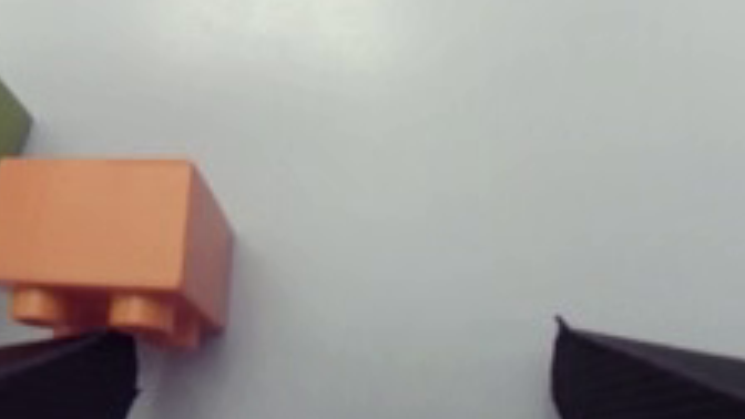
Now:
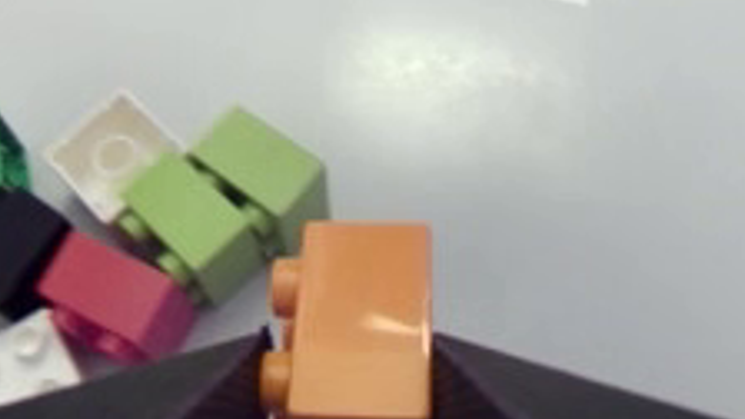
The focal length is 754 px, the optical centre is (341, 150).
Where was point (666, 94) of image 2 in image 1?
out of view
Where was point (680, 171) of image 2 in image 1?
out of view
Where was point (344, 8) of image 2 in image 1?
out of view
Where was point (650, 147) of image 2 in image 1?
out of view
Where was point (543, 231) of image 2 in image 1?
[333, 30]
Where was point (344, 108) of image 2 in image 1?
out of view
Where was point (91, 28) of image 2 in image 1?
out of view
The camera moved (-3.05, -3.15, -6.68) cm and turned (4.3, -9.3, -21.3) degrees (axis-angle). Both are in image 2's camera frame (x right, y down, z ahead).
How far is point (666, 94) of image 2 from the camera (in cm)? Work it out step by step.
Same point in image 1: out of view, so can't triangulate
Estimated depth ≈ 23.8 cm
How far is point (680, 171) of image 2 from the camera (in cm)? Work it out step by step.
Same point in image 1: out of view, so can't triangulate
Estimated depth ≈ 22.4 cm
